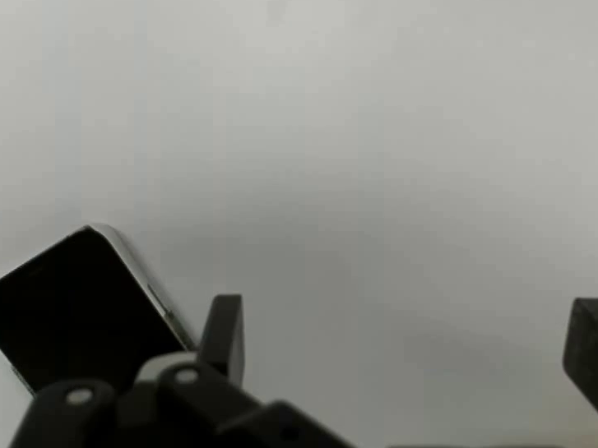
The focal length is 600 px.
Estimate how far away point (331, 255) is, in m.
0.280
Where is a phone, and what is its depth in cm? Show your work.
Position in the image: (74, 315)
Edge pixels: (11, 366), (148, 280)
Apparent size = √((148 - 11)² + (366 - 280)²) = 162 px
Actual size ≈ 7.6 cm
Depth = focal length · actual size / apparent size = 600 · 7.6 / 162 = 28.1 cm
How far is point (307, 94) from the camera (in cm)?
26.4
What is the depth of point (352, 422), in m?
0.299
